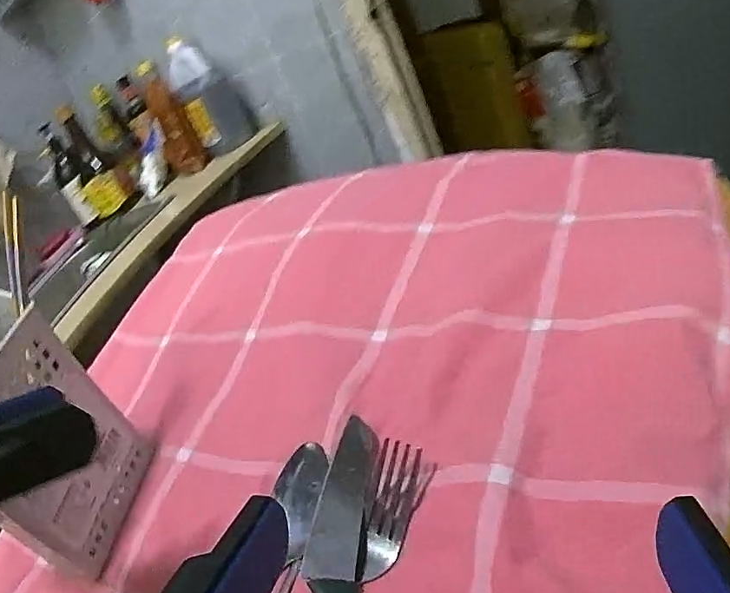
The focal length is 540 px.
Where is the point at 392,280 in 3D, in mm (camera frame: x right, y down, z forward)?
(19, -11, 368)

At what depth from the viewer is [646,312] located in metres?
0.250

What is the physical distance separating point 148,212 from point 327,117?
36.2 centimetres

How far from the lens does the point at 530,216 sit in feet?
1.175

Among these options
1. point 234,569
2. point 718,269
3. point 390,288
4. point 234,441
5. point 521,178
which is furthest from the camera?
point 521,178

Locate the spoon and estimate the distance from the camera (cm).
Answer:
(299, 495), 24.7 cm

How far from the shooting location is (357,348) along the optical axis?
1.078ft

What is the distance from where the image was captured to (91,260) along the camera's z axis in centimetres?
94.2

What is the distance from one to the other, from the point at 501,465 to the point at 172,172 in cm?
98.7

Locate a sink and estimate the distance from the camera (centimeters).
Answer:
[70,275], 101.5 centimeters

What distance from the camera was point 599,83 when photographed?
153.5 centimetres

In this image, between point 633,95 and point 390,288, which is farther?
point 633,95

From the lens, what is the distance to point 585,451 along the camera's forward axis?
0.206 meters

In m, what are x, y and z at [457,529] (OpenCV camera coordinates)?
(0.036, 0.096, 0.203)

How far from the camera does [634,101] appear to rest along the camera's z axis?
1019 mm

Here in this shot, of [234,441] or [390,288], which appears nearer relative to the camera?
[234,441]

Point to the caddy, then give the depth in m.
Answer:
(56,469), 0.126 m

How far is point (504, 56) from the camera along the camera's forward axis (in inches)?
61.77

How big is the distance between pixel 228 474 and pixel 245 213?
1.078 feet

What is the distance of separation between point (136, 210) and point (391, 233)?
73.4cm
